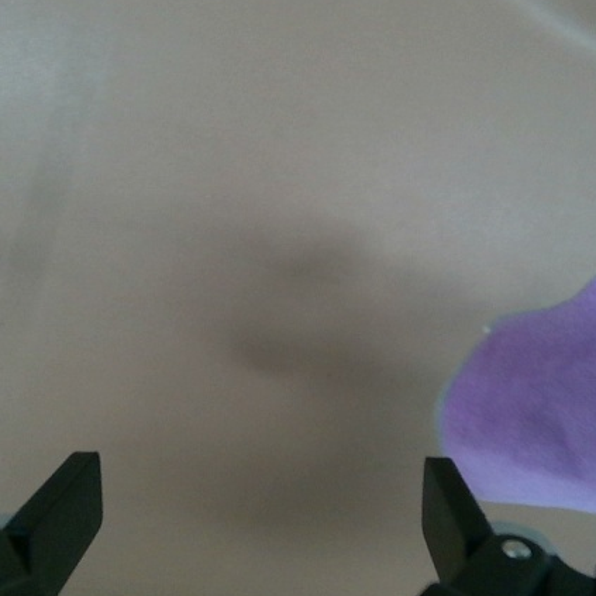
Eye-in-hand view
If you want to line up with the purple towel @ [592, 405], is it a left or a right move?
Right.
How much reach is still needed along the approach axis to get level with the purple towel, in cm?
Approximately 9.6 cm.
